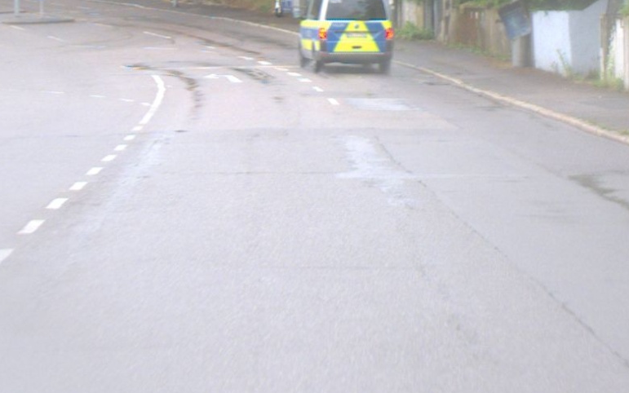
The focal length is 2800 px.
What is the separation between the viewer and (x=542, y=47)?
6648cm

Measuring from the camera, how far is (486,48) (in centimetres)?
7575

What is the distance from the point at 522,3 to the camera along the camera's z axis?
71288 millimetres

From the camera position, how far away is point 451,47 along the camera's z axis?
75.8 metres
